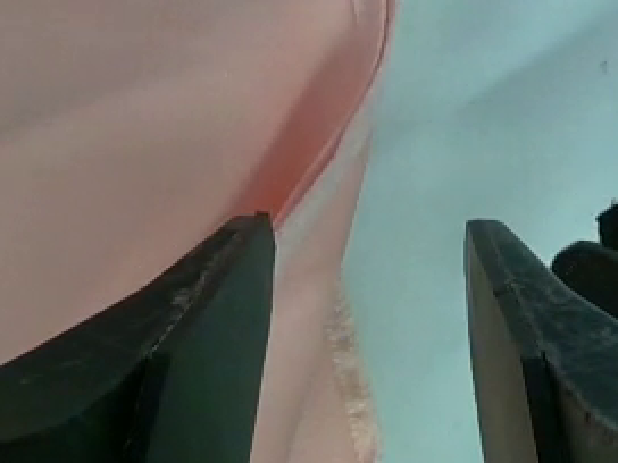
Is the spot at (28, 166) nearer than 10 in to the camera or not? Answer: Yes
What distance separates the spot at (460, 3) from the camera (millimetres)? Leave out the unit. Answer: 214
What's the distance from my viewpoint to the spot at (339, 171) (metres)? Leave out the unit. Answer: 0.219
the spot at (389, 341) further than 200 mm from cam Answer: Yes
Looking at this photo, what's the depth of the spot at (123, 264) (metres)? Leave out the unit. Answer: 0.198
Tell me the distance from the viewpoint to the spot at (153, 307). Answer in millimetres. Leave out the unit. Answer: 105
